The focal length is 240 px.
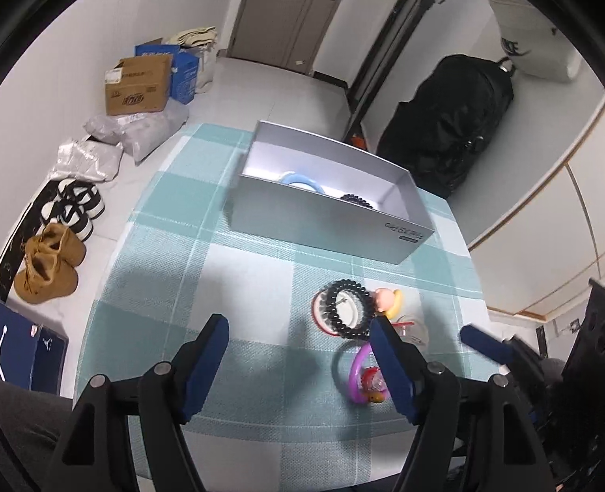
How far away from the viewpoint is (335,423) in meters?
0.140

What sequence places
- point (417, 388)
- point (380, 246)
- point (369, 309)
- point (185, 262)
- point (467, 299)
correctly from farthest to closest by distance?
point (467, 299) > point (380, 246) > point (369, 309) > point (185, 262) > point (417, 388)

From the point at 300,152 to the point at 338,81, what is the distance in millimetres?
2325

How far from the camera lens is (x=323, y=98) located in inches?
64.86

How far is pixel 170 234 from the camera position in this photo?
182 mm

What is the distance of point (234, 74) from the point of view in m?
1.490

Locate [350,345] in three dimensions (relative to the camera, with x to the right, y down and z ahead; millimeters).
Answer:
(39, 79, 182)

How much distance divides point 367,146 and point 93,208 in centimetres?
124.6

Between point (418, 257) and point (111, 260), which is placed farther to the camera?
point (418, 257)

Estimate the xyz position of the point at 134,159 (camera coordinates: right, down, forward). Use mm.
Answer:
(-621, -333, 706)

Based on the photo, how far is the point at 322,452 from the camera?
4.87 inches

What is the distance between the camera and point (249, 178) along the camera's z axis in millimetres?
163

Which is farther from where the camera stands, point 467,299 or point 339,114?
point 339,114

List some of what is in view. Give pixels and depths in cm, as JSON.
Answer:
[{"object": "grey box", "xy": [322, 223], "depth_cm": 20.0}, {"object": "counter", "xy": [160, 274], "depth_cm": 16.1}]

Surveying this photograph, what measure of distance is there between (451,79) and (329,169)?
44.1cm

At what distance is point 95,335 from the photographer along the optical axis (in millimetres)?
115

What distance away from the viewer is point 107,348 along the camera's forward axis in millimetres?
114

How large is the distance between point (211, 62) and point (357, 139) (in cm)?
98.1
